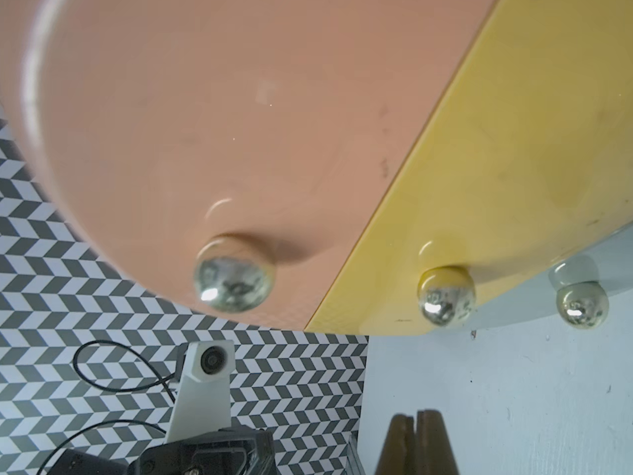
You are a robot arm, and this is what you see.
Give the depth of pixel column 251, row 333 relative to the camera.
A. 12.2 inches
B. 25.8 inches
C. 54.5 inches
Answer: B
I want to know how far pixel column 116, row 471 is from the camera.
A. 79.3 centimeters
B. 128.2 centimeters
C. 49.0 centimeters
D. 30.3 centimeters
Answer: D
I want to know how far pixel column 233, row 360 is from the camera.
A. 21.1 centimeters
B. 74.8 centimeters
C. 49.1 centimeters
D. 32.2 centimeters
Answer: D
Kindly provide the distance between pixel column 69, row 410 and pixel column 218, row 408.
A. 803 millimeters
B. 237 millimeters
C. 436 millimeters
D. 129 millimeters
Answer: C
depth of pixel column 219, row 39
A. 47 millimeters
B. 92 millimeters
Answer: A
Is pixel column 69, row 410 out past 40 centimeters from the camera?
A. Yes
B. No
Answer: A
